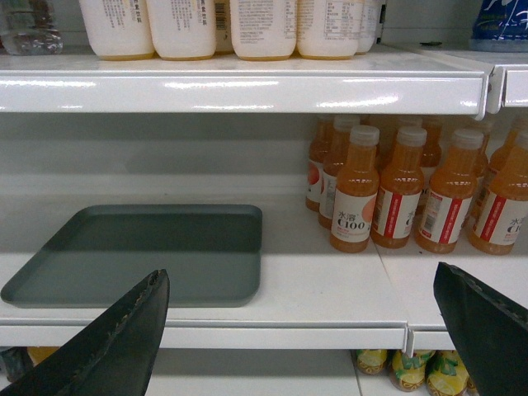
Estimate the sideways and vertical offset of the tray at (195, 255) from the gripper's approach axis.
left: 13.1cm, down: 25.9cm
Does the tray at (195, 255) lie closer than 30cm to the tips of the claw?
no
